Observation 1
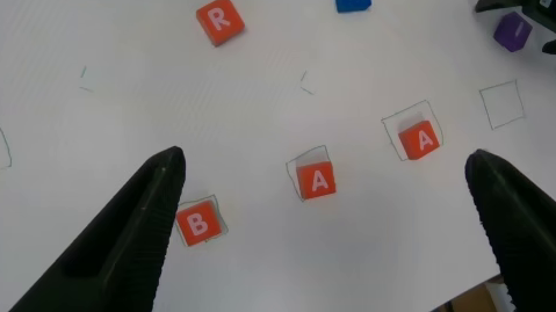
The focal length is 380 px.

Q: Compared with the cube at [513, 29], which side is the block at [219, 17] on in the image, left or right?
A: Left
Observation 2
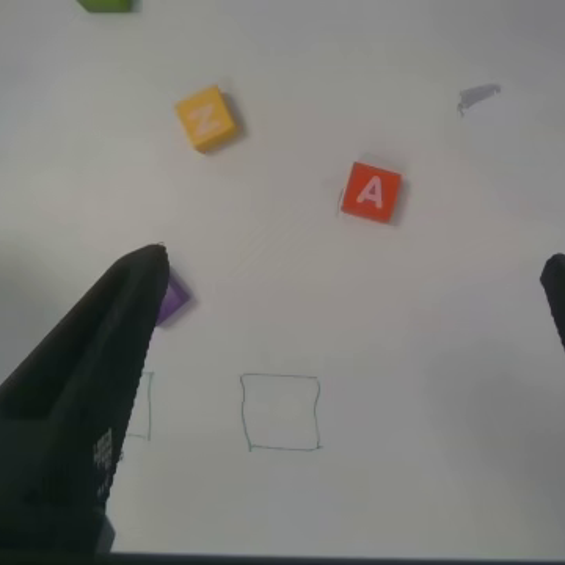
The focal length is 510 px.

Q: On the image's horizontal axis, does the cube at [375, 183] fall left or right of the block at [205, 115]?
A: Right
